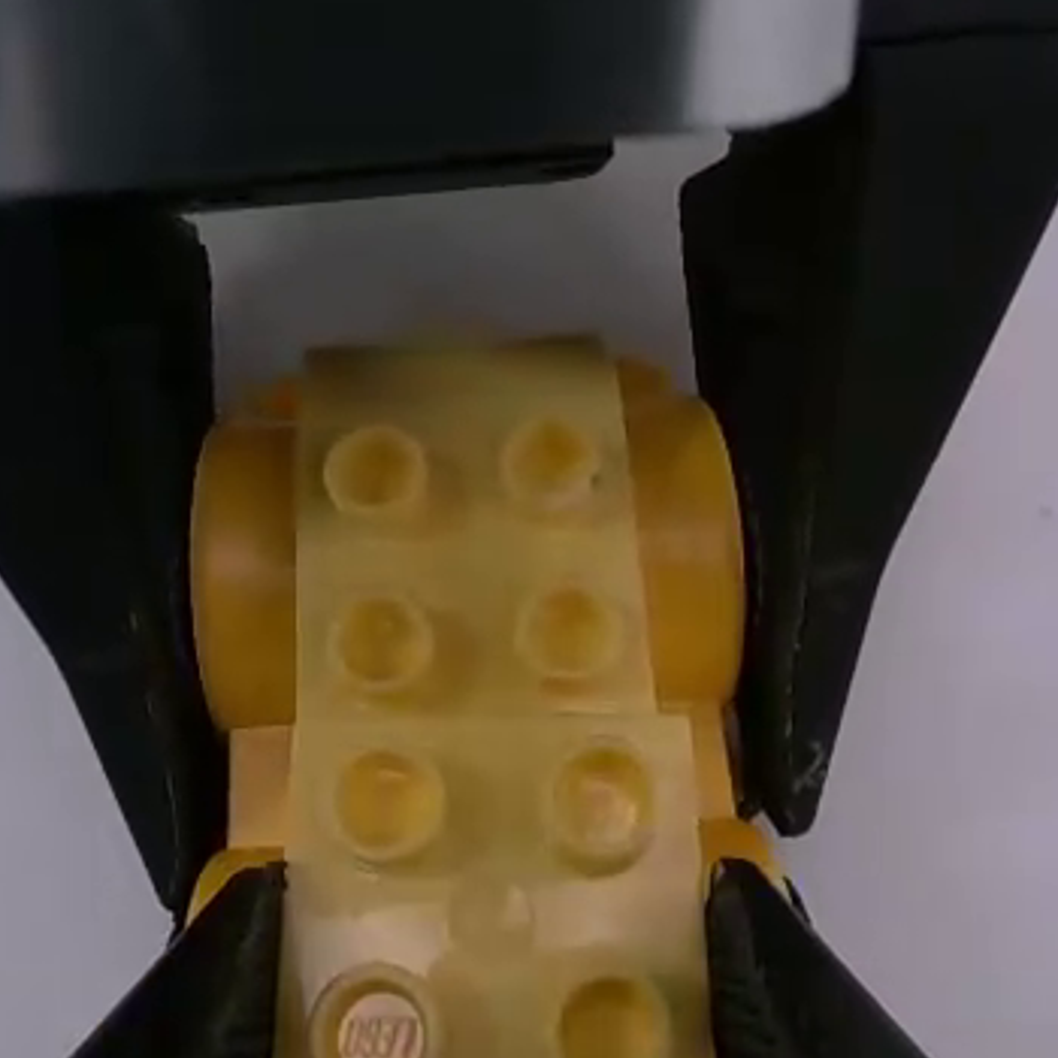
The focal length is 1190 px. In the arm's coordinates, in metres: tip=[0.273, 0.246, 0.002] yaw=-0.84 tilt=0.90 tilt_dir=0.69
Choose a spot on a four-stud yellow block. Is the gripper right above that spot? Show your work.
Four-stud yellow block: at (494, 947)
Going straight down, the gripper lands at: (501, 935)
Gap right in the image ≈ -0.001 m
Gap up in the image ≈ -0.002 m
Image right, in the arm's axes = (cos(yaw), sin(yaw)) = (cos(-0.84), sin(-0.84)) = (0.667, -0.745)
Image up, in the arm's axes = (-sin(yaw), cos(yaw)) = (0.745, 0.667)
Move = gap right × image right + gap up × image up = -0.001 × (0.667, -0.745) + (-0.002) × (0.745, 0.667) = (-0.002, -0.001) m
New position = tip + move = (0.273, 0.246) + (-0.002, -0.001) = (0.271, 0.245) m
Distance to move = √((-0.002)² + (-0.001)²) = 0.002 m
Lined up (within 0.02 m)? 0.002 < 0.02, so yes
